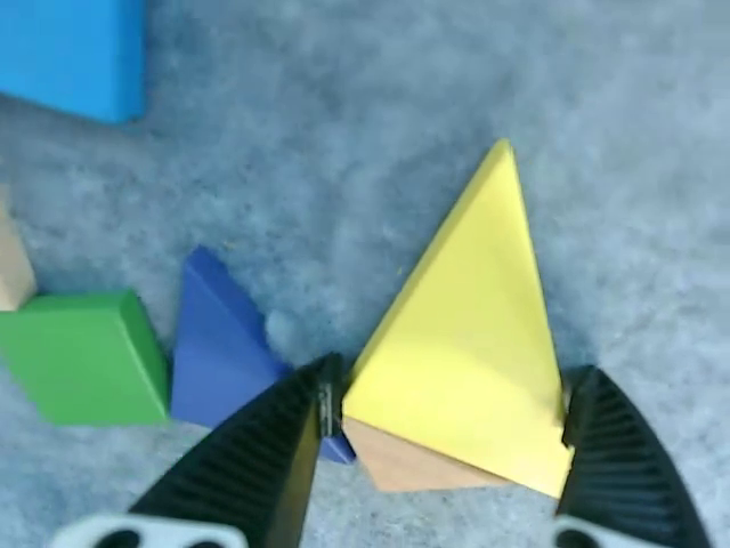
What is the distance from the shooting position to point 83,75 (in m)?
0.084

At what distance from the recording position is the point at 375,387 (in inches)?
4.42

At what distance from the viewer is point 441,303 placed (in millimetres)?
102

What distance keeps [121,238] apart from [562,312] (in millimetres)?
95

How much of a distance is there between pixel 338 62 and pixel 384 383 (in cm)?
6.5

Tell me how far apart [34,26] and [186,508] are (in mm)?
78

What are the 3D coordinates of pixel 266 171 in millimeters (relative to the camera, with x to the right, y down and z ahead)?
(-21, -20, 99)

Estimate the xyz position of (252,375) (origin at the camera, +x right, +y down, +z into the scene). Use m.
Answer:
(-0.028, 0.022, 0.115)

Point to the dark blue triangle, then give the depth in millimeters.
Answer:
[221, 341], 112 millimeters

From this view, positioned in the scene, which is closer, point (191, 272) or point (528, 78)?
point (528, 78)

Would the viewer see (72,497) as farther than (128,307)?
Yes

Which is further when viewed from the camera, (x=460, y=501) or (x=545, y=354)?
(x=460, y=501)

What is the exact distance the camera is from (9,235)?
0.110 m

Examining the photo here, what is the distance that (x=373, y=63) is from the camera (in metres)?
0.086

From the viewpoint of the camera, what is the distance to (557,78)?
0.083 metres

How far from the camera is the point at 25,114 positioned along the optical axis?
99mm

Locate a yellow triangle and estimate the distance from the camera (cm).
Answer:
(468, 341), 10.6 cm

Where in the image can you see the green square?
(79, 353)

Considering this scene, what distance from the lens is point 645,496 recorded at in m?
0.080

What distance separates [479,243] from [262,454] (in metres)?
0.054
